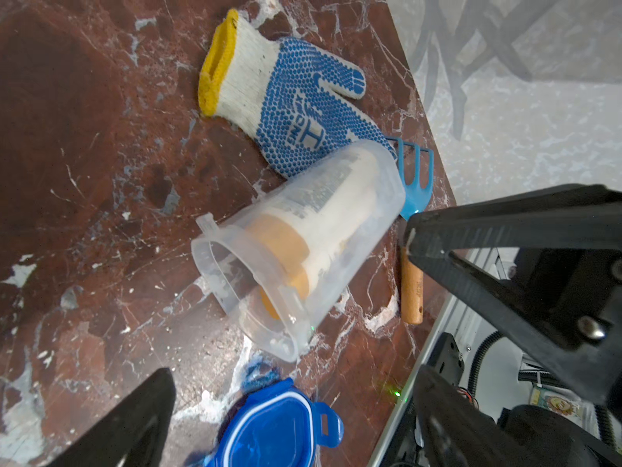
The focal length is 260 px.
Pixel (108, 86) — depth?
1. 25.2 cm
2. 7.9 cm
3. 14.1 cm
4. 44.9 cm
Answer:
3. 14.1 cm
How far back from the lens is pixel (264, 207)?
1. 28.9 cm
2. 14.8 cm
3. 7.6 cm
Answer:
2. 14.8 cm
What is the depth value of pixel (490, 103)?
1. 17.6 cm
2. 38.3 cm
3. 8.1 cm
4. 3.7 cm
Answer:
2. 38.3 cm
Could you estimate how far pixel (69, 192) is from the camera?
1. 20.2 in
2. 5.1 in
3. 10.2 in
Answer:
2. 5.1 in
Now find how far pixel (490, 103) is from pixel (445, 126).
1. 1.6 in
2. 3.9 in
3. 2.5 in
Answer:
3. 2.5 in
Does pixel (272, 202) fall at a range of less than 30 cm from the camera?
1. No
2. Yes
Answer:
2. Yes
